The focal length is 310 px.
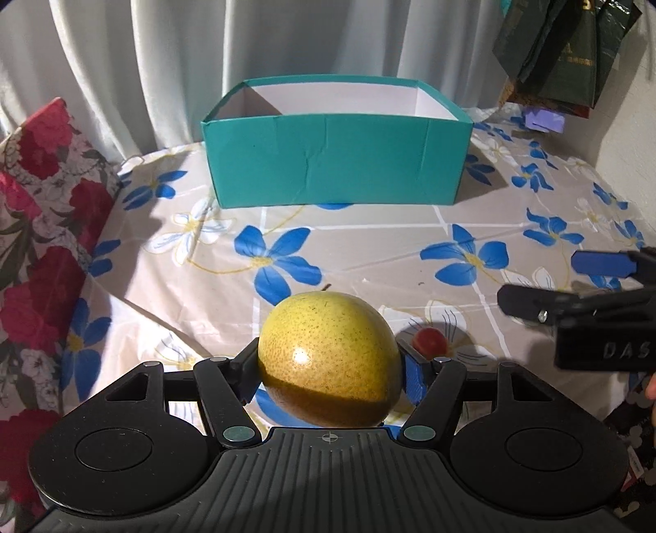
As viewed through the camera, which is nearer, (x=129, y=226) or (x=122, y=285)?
(x=122, y=285)

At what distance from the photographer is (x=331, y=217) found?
1.080 feet

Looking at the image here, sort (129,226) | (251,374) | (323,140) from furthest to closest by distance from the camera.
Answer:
(129,226) → (323,140) → (251,374)

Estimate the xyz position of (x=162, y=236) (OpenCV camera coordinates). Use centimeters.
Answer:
(-18.9, -3.9, 31.2)

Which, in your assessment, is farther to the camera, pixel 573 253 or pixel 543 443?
pixel 573 253

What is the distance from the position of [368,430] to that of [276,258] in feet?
0.78

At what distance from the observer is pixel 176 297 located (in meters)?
0.26

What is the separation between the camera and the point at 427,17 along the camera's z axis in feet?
1.38

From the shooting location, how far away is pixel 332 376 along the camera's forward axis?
0.334 feet

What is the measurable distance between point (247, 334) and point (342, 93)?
0.39 m

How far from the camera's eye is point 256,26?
364 mm

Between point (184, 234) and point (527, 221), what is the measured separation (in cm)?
42.0

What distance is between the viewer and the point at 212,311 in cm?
24.5

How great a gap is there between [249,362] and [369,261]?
7.56 inches

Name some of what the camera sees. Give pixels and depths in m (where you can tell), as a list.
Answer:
- open teal box (336, 160): 0.303 m
- red floral gift bag (45, 230)
- yellow speckled pear (328, 355): 0.104 m

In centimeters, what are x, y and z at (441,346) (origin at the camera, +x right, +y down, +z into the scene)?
(8.1, 5.4, 20.4)

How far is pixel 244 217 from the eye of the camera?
0.33 meters

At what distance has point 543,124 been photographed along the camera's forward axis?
0.44 meters
